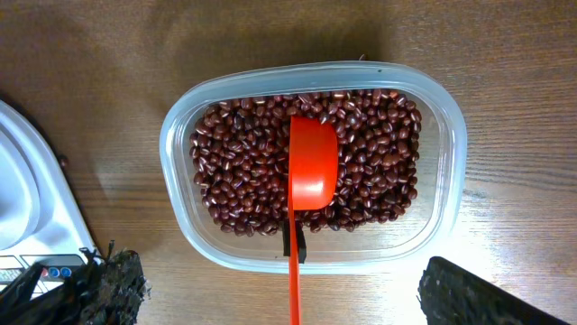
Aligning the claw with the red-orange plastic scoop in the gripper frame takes 0.6 in right and 0.2 in up.
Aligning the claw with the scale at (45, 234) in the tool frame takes 8.7 in left and 3.9 in down.
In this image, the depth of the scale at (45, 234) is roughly 10.5 in.
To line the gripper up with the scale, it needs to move 8.7 in left.
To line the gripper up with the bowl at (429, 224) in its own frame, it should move 3.2 in right and 1.2 in down.
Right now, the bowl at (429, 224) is 4.2 in from the gripper tips.
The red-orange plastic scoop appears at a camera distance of 6.5 in.
